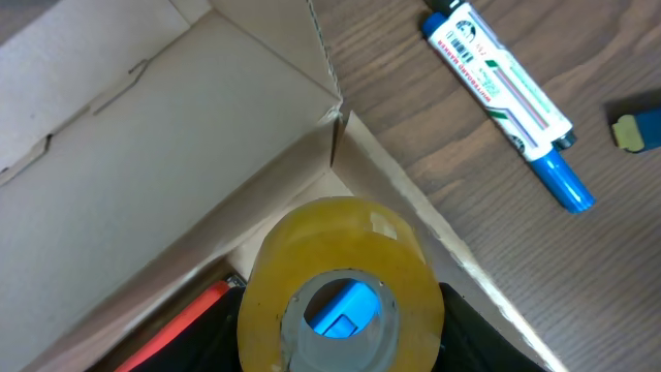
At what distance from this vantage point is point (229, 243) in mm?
166

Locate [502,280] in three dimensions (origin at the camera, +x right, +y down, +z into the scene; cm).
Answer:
(9.9, 5.5, 19.5)

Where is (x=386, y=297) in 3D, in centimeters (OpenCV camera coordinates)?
(1.3, 2.7, 8.3)

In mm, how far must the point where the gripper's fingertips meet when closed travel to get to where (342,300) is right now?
79

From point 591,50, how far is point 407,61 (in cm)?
11.7

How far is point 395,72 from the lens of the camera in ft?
0.659

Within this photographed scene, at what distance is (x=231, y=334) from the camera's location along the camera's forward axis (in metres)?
0.081

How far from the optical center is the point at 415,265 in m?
0.078

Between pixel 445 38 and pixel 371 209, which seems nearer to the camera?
pixel 371 209

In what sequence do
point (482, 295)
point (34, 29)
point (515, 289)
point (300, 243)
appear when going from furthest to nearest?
point (515, 289), point (34, 29), point (482, 295), point (300, 243)

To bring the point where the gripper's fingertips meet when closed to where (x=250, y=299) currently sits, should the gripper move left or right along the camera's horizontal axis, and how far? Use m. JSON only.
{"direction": "left", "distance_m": 0.018}

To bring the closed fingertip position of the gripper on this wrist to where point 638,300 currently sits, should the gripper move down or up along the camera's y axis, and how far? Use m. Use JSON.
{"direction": "down", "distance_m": 0.034}

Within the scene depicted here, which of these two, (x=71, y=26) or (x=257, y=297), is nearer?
(x=257, y=297)

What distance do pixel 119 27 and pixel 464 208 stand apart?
21.1 cm

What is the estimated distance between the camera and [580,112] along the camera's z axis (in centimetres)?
20.4

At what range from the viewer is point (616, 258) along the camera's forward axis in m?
0.199

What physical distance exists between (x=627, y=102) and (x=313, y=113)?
0.219 m

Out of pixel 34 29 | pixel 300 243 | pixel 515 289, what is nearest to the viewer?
pixel 300 243

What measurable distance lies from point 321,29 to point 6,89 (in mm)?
163

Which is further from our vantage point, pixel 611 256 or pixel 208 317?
pixel 611 256

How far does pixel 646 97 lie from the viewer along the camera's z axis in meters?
0.207

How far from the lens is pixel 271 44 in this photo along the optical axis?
125mm

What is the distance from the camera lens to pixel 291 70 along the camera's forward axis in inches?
4.48

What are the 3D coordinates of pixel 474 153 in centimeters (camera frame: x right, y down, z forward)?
(8.4, -2.0, 19.9)

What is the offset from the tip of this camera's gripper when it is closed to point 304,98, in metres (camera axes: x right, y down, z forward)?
(-0.008, -0.060, 0.007)

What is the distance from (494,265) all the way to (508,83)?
0.342 feet

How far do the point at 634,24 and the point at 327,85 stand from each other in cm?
23.3
